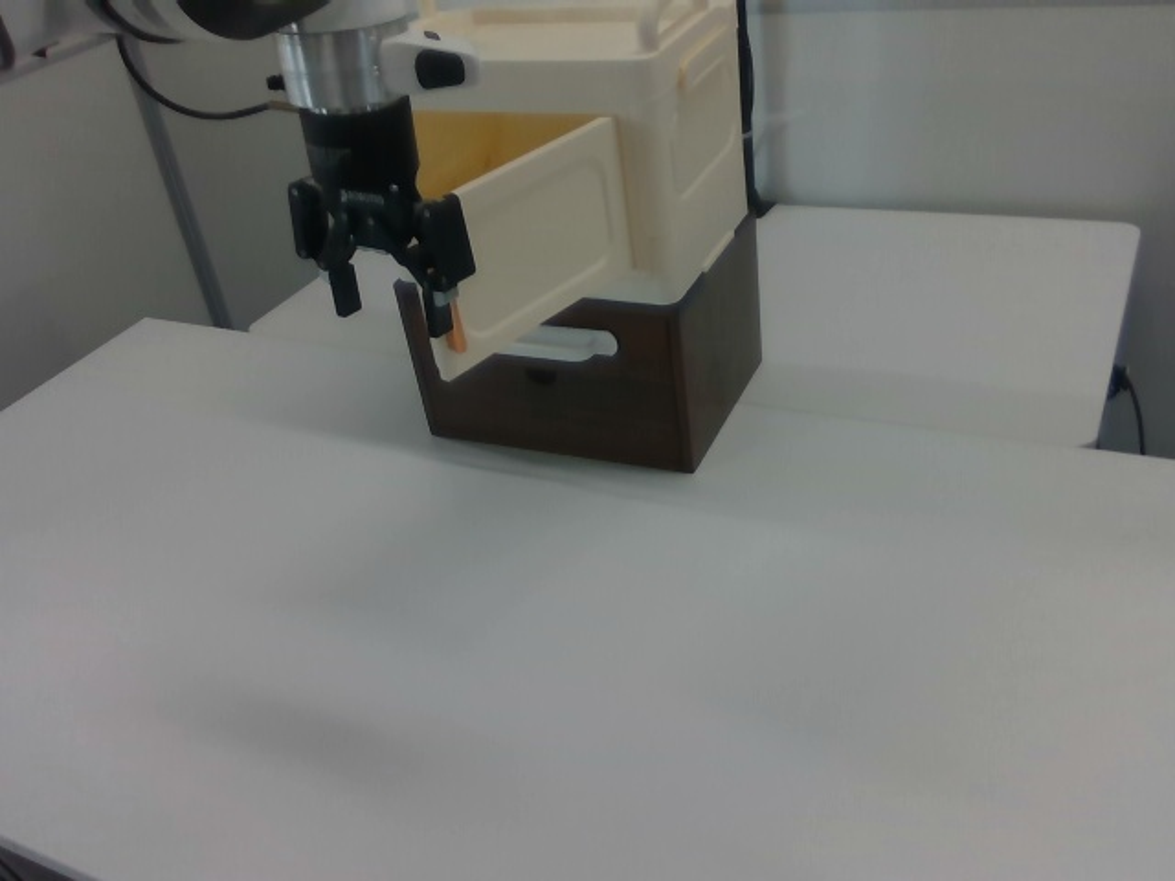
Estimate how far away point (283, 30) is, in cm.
71.9
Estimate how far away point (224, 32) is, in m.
0.64
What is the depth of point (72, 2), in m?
0.67
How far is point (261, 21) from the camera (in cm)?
64.3
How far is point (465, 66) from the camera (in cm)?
73.7
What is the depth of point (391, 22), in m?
0.72
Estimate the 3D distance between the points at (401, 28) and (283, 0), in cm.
10.4
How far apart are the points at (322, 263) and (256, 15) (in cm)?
23.1
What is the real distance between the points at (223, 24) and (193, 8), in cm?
1.8
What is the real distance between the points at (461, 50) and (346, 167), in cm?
10.9
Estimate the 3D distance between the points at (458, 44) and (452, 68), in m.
0.02
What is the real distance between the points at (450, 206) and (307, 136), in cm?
10.6
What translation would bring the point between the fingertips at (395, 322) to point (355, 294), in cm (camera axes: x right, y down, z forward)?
-3.5, -2.3, 2.0
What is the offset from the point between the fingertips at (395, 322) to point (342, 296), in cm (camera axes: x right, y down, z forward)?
-4.2, -2.1, 0.8
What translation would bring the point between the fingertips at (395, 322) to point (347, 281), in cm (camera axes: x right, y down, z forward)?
-3.8, -3.2, 1.0
